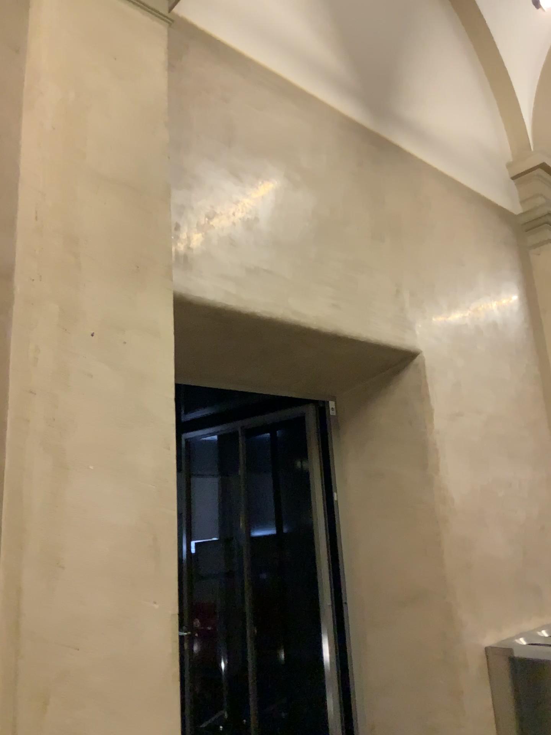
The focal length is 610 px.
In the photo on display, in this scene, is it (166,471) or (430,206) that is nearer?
(166,471)

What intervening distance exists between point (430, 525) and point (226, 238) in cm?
203

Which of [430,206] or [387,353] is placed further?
[430,206]

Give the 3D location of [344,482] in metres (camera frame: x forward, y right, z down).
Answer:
(3.88, 0.45, 0.78)

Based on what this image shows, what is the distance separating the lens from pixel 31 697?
1717 millimetres

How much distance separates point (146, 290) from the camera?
2311 mm

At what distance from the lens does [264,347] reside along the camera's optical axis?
3.20 meters

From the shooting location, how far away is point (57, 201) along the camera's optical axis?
84.2 inches

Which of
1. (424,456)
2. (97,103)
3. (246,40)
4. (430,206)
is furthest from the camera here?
(430,206)

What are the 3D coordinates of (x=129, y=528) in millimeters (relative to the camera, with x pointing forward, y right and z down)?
(2021, -482, 560)

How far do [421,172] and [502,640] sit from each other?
3103mm

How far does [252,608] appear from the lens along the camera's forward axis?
162 inches

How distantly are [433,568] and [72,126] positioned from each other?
2930 mm

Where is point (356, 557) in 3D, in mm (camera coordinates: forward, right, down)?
(3748, 503, 1215)

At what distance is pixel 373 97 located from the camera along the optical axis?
418 cm

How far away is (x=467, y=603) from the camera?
11.5 feet

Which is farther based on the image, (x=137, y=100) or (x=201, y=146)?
(x=201, y=146)

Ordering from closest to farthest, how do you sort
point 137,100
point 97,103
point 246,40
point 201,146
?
1. point 97,103
2. point 137,100
3. point 201,146
4. point 246,40

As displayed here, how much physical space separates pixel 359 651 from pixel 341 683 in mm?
205

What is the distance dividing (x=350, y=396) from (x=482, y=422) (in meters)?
0.96

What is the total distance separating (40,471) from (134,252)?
891mm

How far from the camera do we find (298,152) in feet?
11.4

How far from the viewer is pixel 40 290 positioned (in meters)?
2.06
